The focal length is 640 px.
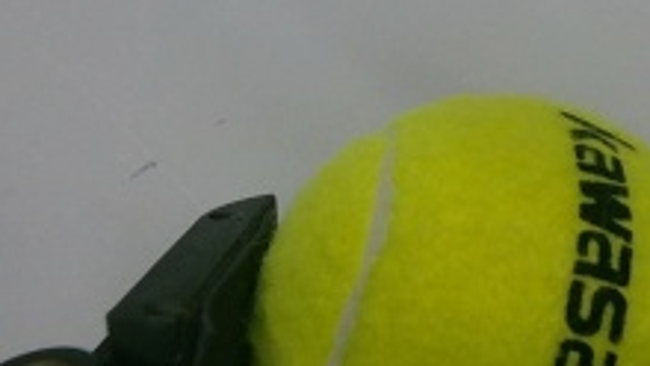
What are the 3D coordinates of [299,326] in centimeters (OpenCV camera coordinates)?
(-0.3, 1.6, 7.4)

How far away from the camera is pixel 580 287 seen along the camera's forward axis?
62 millimetres

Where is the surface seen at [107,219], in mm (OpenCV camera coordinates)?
(-46, 8, 147)

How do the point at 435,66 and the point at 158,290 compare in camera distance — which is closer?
the point at 158,290

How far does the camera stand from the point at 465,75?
5.96 inches

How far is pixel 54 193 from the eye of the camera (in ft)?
0.494

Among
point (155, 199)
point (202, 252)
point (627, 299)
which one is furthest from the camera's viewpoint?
point (155, 199)

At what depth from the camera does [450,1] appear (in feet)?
0.524

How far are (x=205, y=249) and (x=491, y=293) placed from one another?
0.128ft

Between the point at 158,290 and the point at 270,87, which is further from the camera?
the point at 270,87

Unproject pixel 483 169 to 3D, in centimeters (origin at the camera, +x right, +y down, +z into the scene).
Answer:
(1.8, -0.2, 7.0)

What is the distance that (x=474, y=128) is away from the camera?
75 millimetres

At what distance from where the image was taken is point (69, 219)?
14.8cm

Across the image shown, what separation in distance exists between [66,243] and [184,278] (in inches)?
3.08

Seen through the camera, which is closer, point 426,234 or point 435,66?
point 426,234

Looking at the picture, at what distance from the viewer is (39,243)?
0.146 meters

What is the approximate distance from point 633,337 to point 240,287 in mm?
47

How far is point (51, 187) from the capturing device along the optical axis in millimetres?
151

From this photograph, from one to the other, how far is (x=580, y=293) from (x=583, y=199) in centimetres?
1.1

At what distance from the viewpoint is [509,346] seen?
2.42 inches

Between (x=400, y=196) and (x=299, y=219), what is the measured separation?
1.6 cm

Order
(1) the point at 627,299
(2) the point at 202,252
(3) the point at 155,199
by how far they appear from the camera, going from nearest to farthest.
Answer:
(1) the point at 627,299, (2) the point at 202,252, (3) the point at 155,199
